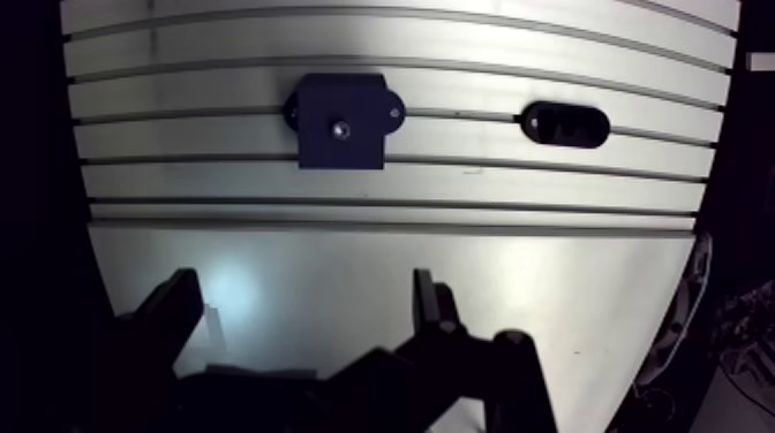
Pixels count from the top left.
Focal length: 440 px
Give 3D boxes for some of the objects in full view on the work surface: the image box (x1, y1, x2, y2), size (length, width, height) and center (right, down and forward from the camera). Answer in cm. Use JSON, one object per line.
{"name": "dark blue square block", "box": [285, 74, 405, 169], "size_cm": [11.2, 7.8, 7.6], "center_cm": [-4.1, -9.0, 39.2]}
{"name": "black oval plastic part", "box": [521, 101, 610, 149], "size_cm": [9.4, 4.0, 3.4], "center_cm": [18.4, -9.5, 42.3]}

